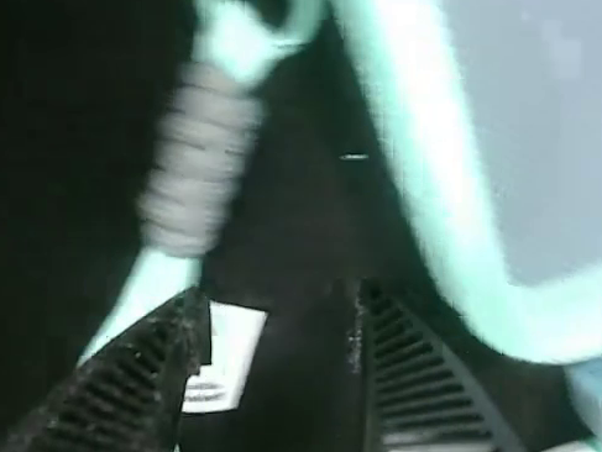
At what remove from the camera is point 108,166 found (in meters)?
0.120

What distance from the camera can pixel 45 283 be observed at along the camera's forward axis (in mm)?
124

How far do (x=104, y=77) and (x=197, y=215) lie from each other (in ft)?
0.115

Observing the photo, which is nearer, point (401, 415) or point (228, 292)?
point (401, 415)

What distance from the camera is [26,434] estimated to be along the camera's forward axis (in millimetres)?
83

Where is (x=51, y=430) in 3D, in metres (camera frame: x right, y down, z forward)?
(-0.039, 0.032, 0.085)

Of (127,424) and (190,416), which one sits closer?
(127,424)

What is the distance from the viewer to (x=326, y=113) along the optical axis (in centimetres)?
12.4

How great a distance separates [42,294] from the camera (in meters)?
0.125

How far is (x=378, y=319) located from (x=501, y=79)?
0.195 feet

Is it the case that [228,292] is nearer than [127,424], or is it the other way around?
[127,424]

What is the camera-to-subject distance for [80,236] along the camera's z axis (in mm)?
123

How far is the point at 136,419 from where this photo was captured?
0.298 ft

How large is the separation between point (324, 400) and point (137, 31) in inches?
3.81

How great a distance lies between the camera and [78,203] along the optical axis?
121mm

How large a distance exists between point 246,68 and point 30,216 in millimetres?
58

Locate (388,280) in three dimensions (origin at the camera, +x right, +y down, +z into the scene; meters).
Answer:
(0.021, 0.013, 0.136)

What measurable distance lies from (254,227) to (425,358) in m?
0.048

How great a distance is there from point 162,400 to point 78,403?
0.014m

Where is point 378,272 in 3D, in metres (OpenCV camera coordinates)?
(0.018, 0.011, 0.135)

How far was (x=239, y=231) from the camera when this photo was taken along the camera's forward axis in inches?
5.03
